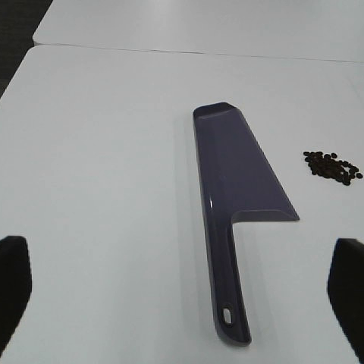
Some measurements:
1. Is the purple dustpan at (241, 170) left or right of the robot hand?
right
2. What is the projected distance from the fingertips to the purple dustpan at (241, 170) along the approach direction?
33.8 cm
